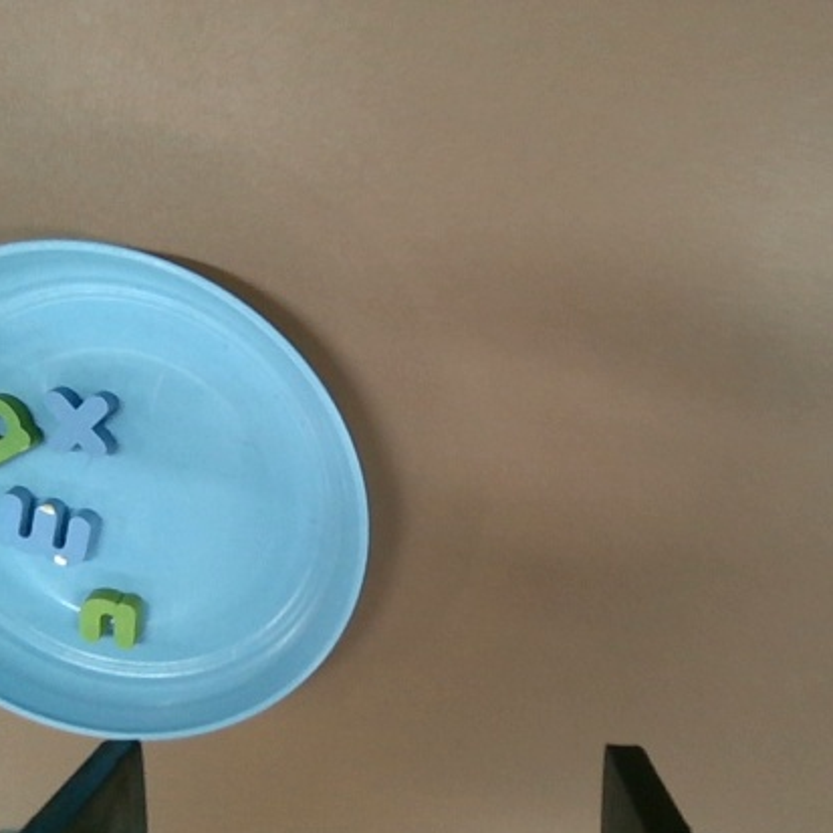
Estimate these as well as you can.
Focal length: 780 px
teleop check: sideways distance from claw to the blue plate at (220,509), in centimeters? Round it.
My estimate is 7 centimeters to the left.
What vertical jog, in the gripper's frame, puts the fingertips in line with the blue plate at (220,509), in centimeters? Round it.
Move the gripper 4 centimeters up.
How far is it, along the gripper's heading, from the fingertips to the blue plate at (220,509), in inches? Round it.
6 inches from the fingertips.
